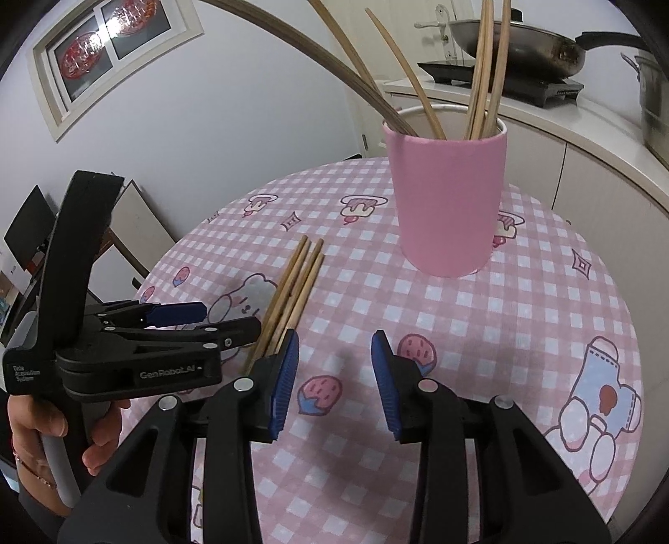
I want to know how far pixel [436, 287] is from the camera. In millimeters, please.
That's 183 millimeters.
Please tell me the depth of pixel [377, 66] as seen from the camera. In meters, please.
It's roughly 0.986 meters from the lens.
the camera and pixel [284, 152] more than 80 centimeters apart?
Yep.
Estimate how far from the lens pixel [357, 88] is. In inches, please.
It's 3.8 inches away.
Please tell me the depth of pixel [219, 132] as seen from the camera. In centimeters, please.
I'd estimate 120.6 centimeters.
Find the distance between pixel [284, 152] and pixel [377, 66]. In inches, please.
It comes to 30.3 inches.
